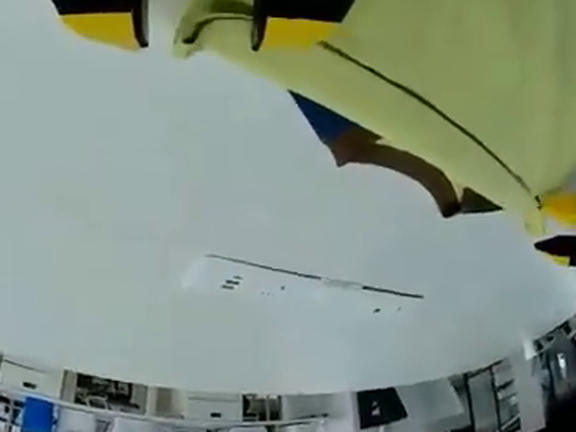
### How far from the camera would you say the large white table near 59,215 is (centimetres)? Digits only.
19.9

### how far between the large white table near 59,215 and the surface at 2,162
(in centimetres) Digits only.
6.0

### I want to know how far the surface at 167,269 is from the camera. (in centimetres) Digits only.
26.9

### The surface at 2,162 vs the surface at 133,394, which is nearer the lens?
surface at 2,162

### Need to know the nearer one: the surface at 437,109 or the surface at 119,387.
surface at 437,109

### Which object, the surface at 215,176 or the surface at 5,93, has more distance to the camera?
surface at 215,176

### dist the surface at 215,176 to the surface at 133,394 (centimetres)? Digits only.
437.7

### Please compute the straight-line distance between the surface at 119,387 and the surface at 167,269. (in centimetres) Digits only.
422.9

